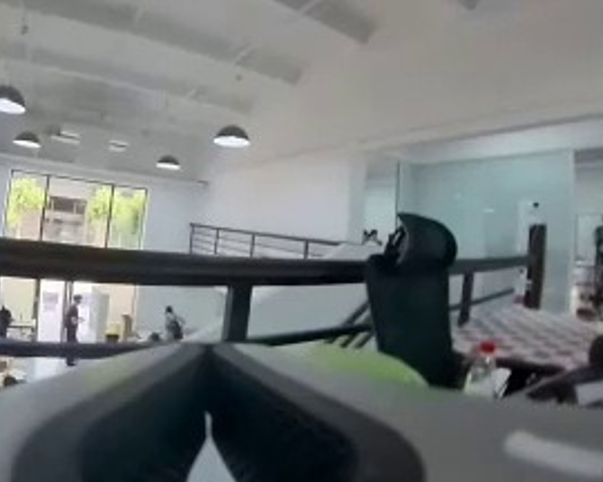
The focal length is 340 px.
Estimate, in the real 3D scene, the distance from the railing @ <32, 255> to the spot at pixel <190, 132>. (Unit: metres) No need to be exact. Reply in plain English.
A string stretched from the railing @ <32, 255> to the spot at pixel <190, 132> would measure 6.0 m.

What's the range from the camera to the railing @ <32, 255>? (Unit: metres) No need to be exact. Reply in plain English.
The camera's distance to the railing @ <32, 255> comes out to 0.5 m.

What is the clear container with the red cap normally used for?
Holding a drink

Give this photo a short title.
Upper floor of a bright office

Estimate the distance between the camera and the spot at pixel <152, 190>. (Unit: metres) No need to be exact. Reply in plain English.
Along the camera's viewing axis, the spot at pixel <152, 190> is 5.5 m out.

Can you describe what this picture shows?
It shows a bright, white, high-ceilinged indoor space seen from an upper level, with dark railings, a dark chair, hanging lamps, tall windows and a few people on the floor below.

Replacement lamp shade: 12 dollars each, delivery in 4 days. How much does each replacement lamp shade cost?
Each replacement lamp shade costs 12 dollars.

I need to know which is nearer the camera, the spot at pixel <99, 306> or the spot at pixel <394, 166>. Reply in plain English.
Depth-wise, of the spot at pixel <99, 306> and the spot at pixel <394, 166>, the nearer is the spot at pixel <99, 306>.

